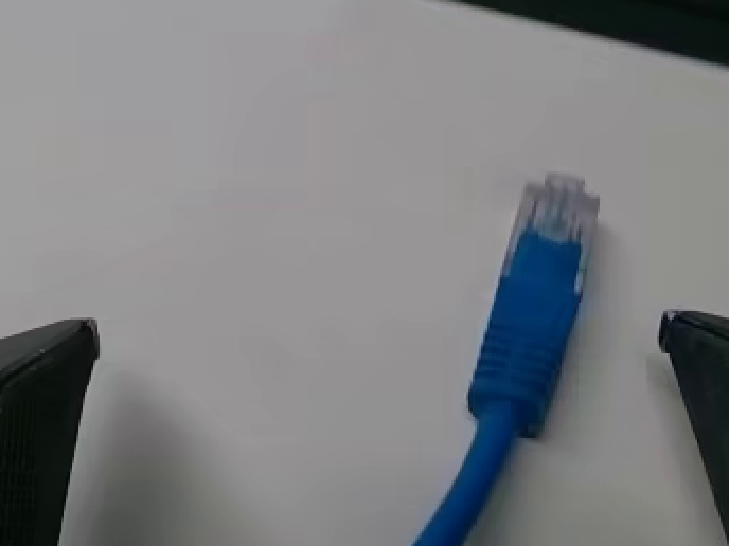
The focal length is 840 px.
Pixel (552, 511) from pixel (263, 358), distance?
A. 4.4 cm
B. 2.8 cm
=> A
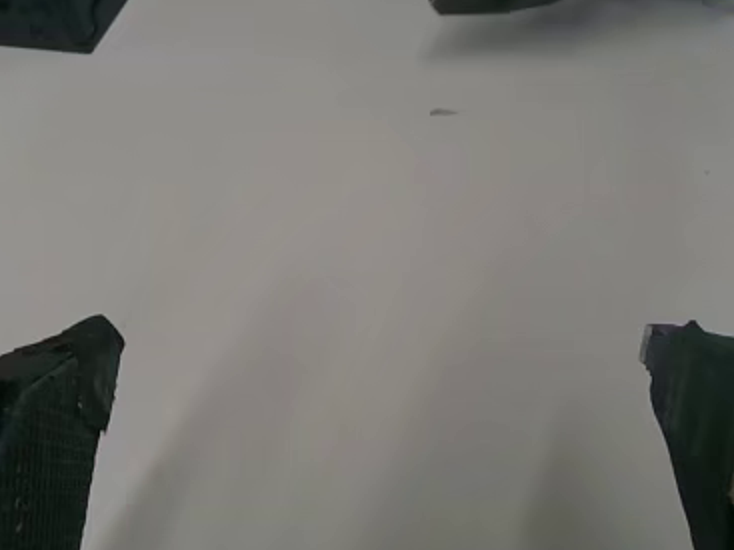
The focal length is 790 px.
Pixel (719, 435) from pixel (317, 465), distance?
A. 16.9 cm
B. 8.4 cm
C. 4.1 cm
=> B
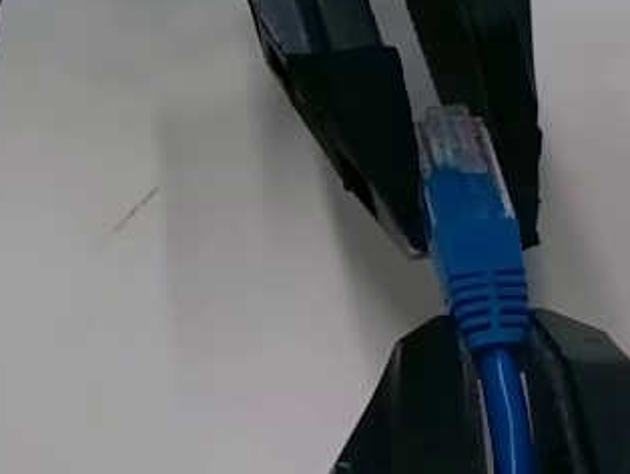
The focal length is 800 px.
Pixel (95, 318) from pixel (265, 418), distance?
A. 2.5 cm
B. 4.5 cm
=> B
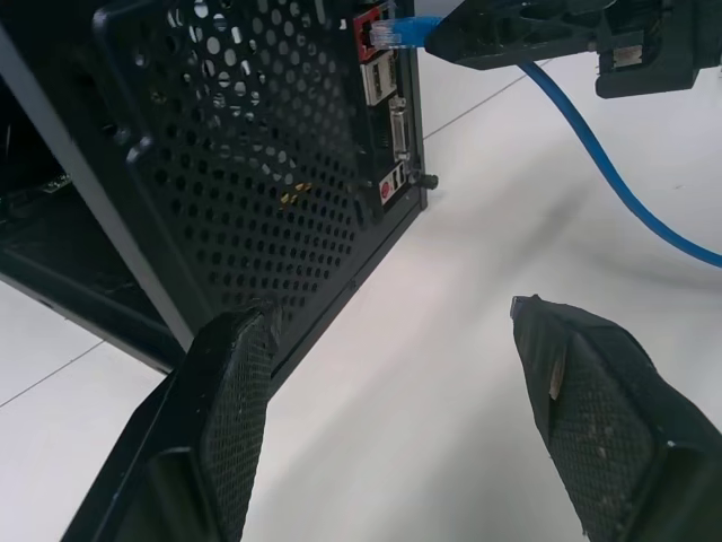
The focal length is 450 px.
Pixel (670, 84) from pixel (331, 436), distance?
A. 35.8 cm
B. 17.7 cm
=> B
